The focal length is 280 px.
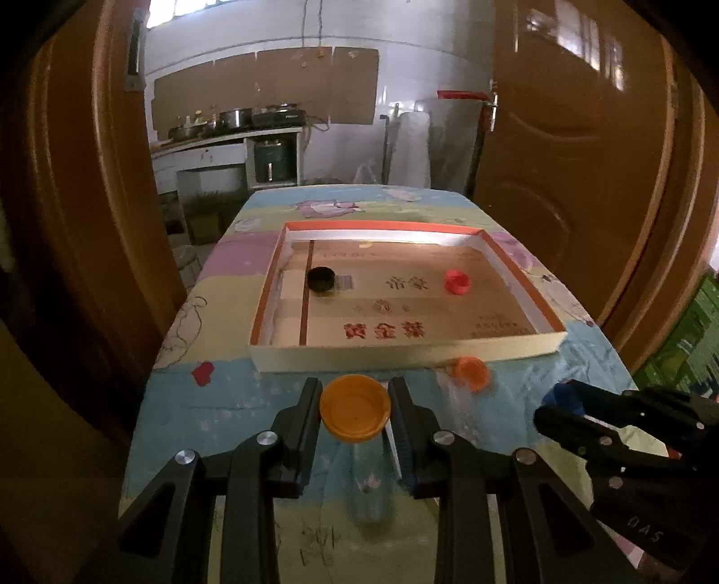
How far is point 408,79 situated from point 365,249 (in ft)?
6.859

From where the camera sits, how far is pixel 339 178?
197.3cm

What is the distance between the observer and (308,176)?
192.5cm

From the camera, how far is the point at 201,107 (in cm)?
141.0

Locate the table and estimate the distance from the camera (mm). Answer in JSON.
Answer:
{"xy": [180, 404], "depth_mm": 181}

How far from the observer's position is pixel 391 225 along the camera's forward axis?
37.7cm

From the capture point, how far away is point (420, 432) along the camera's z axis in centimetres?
8.5

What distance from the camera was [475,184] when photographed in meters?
1.121

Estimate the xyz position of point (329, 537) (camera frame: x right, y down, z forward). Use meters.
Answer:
(-0.017, 0.134, 0.125)

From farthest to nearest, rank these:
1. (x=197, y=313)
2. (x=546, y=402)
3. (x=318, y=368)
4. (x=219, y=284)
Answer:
(x=219, y=284), (x=197, y=313), (x=318, y=368), (x=546, y=402)

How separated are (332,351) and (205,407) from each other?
111 mm

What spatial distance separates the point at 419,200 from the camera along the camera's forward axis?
574mm

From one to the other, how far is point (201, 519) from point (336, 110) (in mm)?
2232

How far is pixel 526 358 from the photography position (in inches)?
9.27

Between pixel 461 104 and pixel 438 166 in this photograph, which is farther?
pixel 438 166

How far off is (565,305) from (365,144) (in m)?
2.005

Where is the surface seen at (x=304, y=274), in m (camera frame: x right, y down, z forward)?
(-0.062, -0.046, 0.316)

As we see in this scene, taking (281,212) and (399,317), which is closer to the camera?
(399,317)

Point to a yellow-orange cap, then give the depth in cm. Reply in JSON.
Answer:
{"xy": [355, 409], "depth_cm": 11.1}
